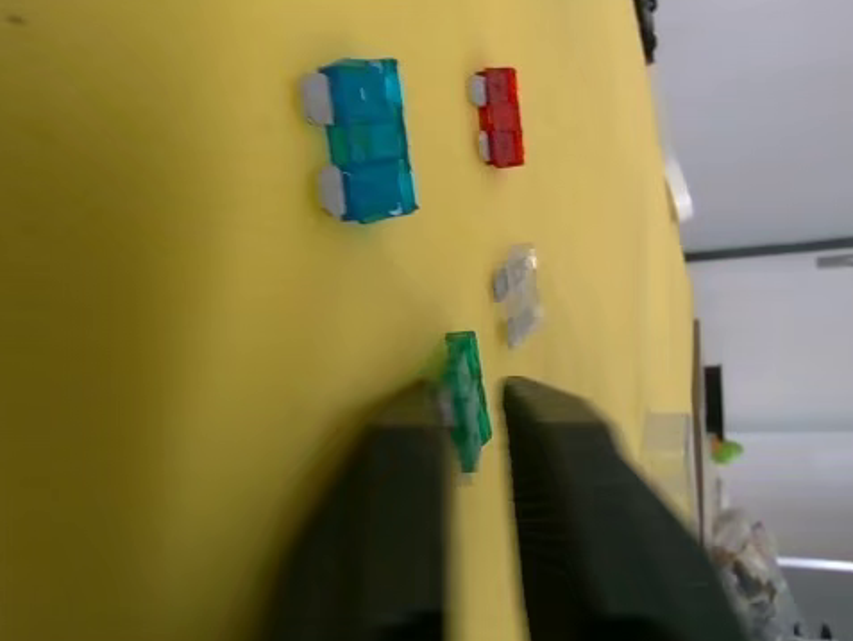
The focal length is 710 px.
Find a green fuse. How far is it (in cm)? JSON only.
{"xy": [462, 401], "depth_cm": 10.7}
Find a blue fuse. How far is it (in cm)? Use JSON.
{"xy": [362, 140], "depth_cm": 8.6}
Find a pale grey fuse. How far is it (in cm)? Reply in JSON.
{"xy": [515, 294], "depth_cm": 14.8}
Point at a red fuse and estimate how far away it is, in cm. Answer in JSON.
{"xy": [499, 117], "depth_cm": 14.1}
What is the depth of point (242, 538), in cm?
6.7
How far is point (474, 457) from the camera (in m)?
0.111
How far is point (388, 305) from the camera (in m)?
0.100
